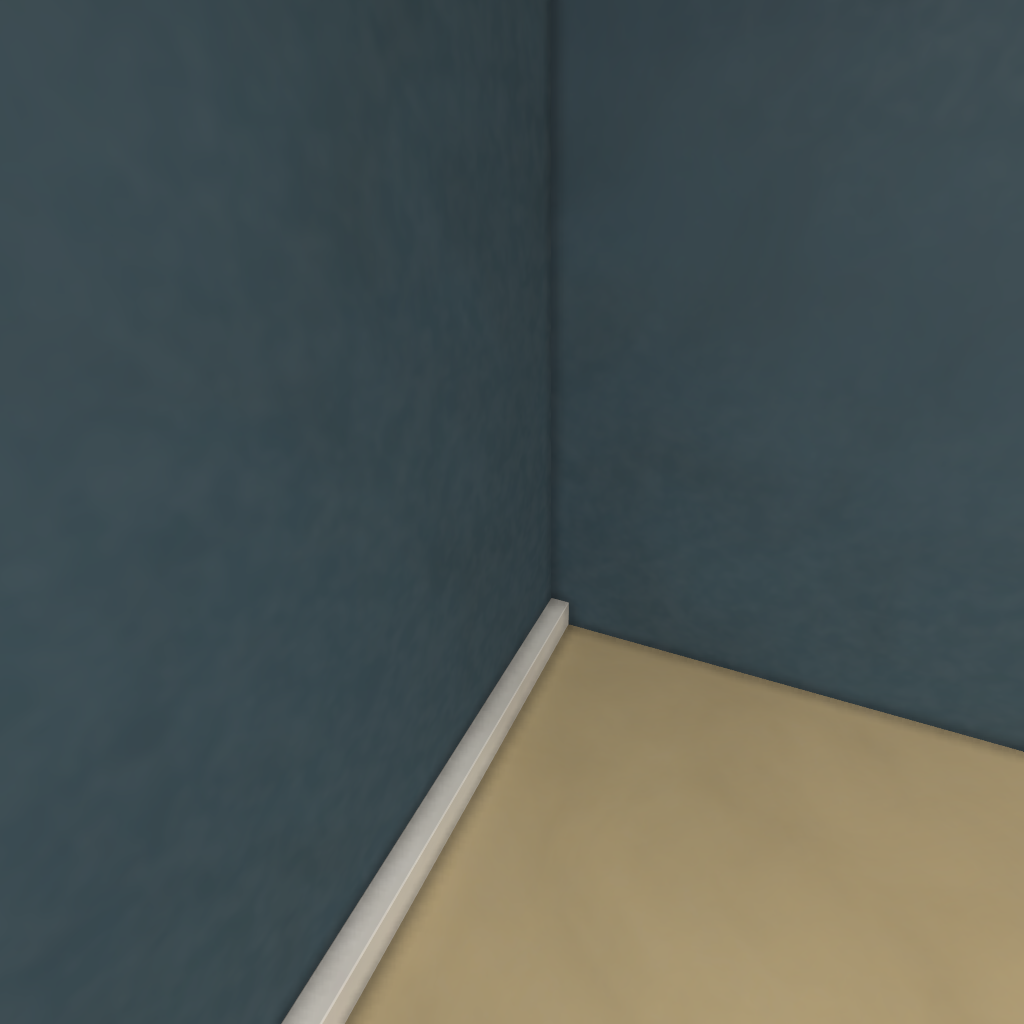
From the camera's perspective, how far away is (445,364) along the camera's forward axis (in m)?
0.95

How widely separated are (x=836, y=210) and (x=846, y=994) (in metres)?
1.36

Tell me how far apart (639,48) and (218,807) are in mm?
1378

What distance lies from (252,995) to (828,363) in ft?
4.75

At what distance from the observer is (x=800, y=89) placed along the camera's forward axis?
0.95 metres

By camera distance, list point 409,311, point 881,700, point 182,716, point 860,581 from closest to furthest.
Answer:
1. point 182,716
2. point 409,311
3. point 860,581
4. point 881,700

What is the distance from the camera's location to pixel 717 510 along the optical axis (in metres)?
1.38

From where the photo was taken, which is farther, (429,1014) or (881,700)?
(881,700)

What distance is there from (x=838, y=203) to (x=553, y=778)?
4.297 feet

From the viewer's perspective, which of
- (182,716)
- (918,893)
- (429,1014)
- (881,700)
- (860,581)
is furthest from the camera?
(881,700)

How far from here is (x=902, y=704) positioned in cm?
141.1

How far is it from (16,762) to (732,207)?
51.17 inches

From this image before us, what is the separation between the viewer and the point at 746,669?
1564 mm

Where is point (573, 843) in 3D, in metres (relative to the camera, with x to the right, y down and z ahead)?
(0.130, 0.699, 1.185)

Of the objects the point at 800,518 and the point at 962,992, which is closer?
the point at 962,992

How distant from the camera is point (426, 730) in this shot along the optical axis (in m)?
1.14

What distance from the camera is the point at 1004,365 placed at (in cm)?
101.1

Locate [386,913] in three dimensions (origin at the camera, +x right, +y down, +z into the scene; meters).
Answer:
(-0.224, 0.717, 1.003)

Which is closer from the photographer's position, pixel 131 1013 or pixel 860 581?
pixel 131 1013

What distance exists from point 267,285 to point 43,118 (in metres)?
0.21

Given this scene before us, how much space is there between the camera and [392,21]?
693mm

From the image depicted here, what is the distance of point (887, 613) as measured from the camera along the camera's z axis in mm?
1318

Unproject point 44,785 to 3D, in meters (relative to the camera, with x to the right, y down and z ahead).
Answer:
(-0.408, 0.239, 0.491)
